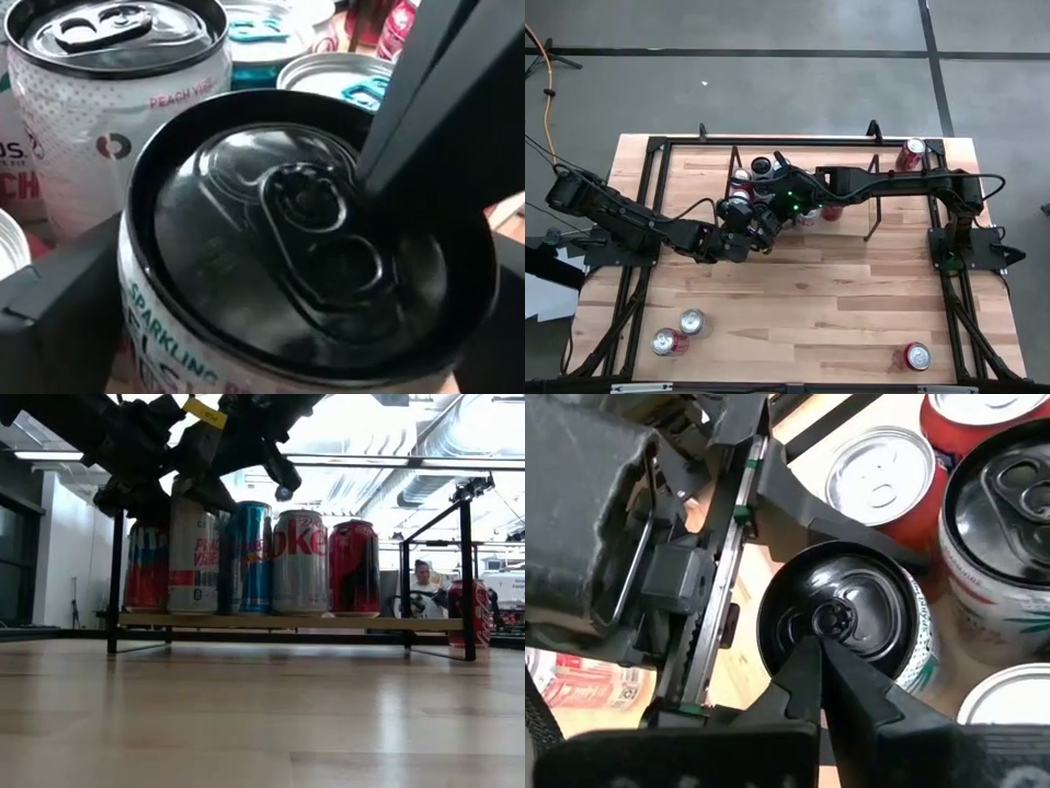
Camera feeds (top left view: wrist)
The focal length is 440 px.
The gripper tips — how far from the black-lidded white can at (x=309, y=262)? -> around 1.6 inches
